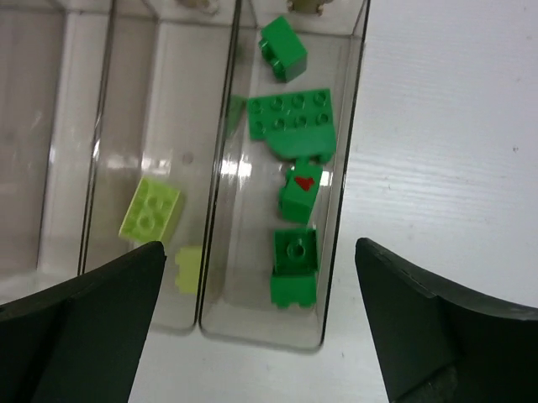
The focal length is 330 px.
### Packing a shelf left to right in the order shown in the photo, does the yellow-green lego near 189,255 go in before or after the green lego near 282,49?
Before

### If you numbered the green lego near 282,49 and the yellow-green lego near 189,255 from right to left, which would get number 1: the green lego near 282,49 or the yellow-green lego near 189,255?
The green lego

